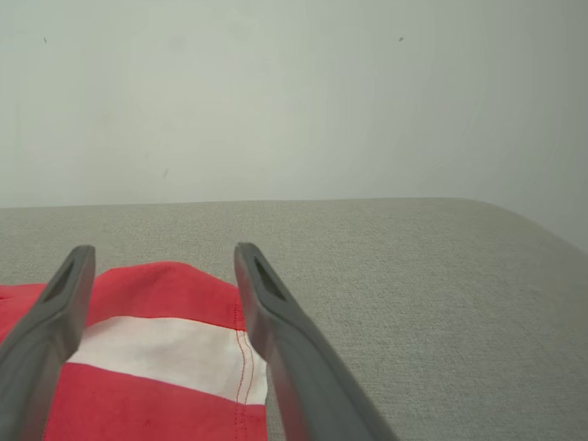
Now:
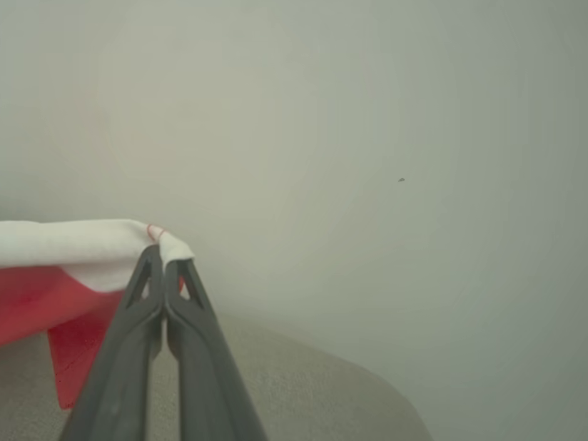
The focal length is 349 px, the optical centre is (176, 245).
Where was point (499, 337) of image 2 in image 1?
[548, 132]
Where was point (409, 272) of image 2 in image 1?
[442, 110]
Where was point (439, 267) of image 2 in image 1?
[465, 94]
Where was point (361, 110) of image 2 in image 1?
[341, 0]
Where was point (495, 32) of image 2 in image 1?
out of view
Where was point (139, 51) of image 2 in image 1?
[159, 38]
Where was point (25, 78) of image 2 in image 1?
[82, 100]
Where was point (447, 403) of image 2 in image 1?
[536, 216]
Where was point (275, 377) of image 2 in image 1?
[367, 209]
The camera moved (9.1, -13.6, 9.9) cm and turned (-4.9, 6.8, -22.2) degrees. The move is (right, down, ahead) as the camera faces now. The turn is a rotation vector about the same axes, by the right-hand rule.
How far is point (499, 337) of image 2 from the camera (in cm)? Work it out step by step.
Match in image 1: (548, 132)
Lens distortion: too large to triangulate
Estimated depth ≈ 49.2 cm
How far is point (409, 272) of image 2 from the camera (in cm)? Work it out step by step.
Match in image 1: (442, 110)
Lens distortion: small
With the camera's turn undone = (442, 110) rotated by (4.9, -6.8, 22.2) degrees = (421, 186)
Parallax in y = 186 − 272 = -86 px
Pixels from centre = 186 − 245 = -59 px
Depth = (focal length × move down − pixels from centre × move ahead) ÷ parallax = (349 × (-13.6) − (-59) × 9.9) ÷ (-86) = (-4746.4 − (-584.1)) ÷ (-86) = -4162.3 ÷ (-86) = 48.4 cm
